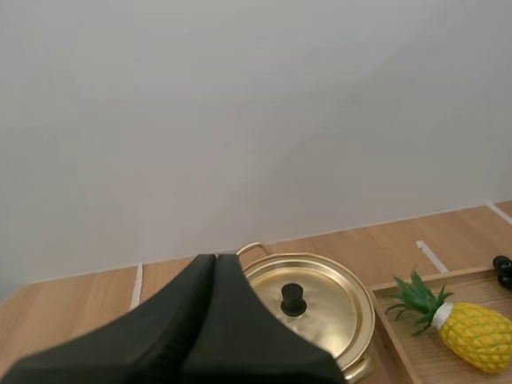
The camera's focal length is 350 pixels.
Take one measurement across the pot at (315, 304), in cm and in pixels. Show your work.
Real size ≈ 15.7 cm
Edges: (269, 255), (369, 344)
Size in the image = √((369 − 269)² + (344 − 255)²) = 134 px
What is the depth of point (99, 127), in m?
0.446
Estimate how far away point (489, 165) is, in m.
0.565
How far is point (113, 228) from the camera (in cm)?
52.8
